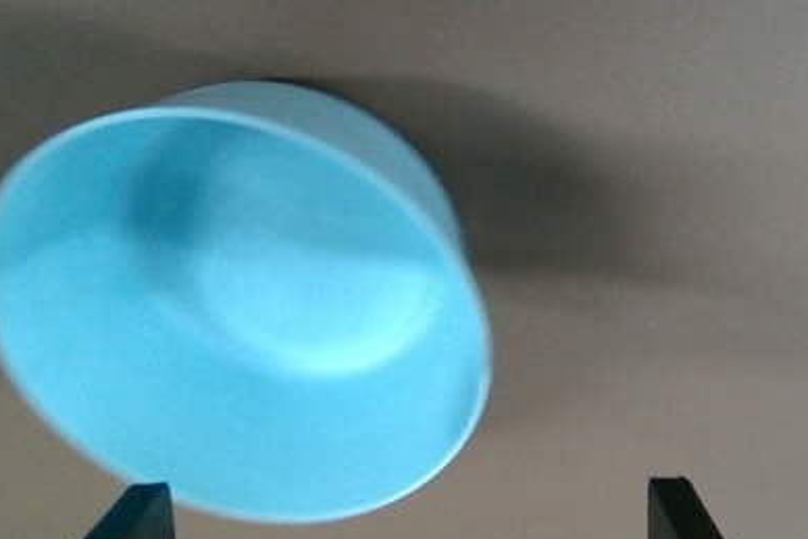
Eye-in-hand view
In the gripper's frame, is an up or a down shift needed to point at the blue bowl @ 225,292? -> Up
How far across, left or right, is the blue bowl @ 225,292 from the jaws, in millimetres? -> 59 millimetres to the left
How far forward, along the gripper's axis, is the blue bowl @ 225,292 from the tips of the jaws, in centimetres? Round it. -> Approximately 8 centimetres
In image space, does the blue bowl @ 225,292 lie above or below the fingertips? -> Above
